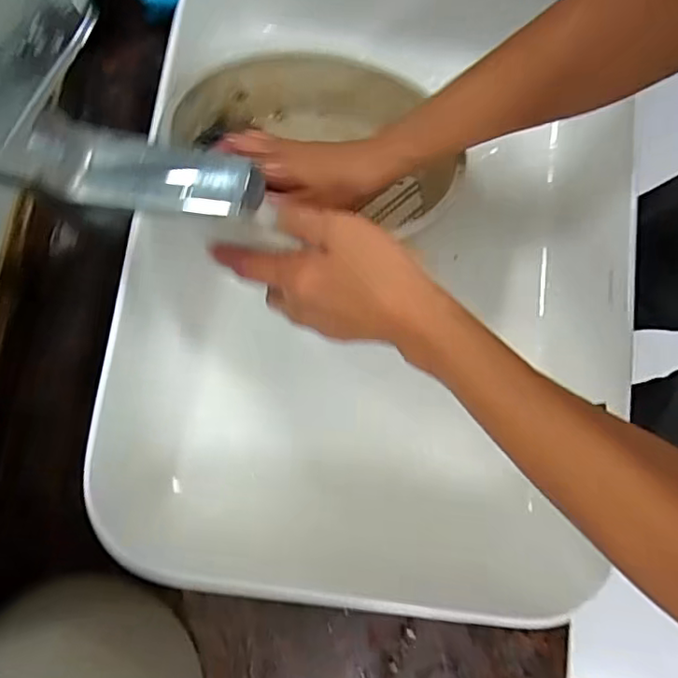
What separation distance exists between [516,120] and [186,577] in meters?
0.391

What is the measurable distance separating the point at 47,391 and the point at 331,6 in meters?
0.425

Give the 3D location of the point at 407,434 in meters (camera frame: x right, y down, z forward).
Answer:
(0.058, 0.081, 0.525)

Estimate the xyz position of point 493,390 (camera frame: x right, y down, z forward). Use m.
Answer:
(0.084, 0.026, 0.329)

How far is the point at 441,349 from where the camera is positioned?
33.3cm

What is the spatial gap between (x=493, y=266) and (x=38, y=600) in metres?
0.494

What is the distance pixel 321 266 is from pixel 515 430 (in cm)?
14.4

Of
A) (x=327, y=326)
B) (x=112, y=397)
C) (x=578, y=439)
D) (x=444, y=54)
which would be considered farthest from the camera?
(x=444, y=54)

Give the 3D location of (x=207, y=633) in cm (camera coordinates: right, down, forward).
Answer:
(-11.9, 25.7, 53.2)

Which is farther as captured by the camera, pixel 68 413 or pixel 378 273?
pixel 68 413

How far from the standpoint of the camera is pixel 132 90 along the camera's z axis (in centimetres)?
55.1

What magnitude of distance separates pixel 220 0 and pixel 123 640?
54.7 centimetres

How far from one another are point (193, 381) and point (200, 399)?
0.054ft

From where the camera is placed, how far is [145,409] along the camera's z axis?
0.487 m

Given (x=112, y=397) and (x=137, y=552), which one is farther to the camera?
(x=112, y=397)

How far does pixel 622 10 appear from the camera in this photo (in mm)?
334

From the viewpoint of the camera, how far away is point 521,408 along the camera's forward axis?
12.91 inches

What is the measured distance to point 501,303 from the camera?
1.915 ft

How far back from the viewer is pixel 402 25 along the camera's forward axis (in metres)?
0.497

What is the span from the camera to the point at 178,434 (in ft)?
1.622

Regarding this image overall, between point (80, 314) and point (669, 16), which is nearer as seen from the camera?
point (669, 16)

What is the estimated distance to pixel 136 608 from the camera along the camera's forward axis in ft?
1.691

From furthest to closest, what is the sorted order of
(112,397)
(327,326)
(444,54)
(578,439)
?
(444,54), (112,397), (327,326), (578,439)
